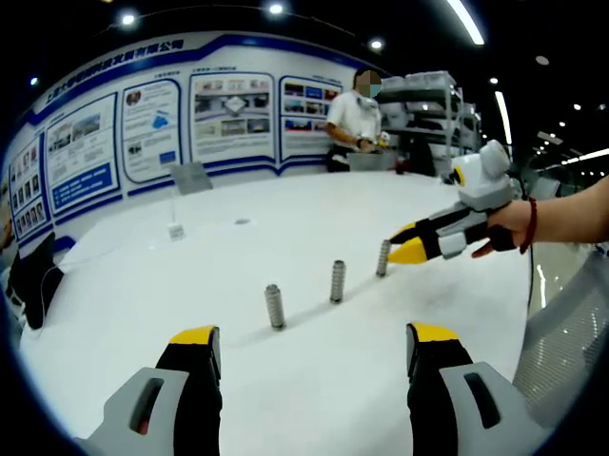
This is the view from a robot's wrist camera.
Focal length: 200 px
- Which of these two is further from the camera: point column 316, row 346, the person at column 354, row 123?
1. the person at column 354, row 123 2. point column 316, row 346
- 1. the person at column 354, row 123
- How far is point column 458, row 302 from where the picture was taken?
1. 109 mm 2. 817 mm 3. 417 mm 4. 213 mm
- 4. 213 mm
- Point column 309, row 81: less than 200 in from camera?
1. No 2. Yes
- 2. Yes
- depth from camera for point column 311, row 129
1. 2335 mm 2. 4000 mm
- 1. 2335 mm
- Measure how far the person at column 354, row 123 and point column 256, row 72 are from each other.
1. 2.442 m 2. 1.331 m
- 2. 1.331 m
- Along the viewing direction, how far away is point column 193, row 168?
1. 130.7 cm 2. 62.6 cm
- 1. 130.7 cm
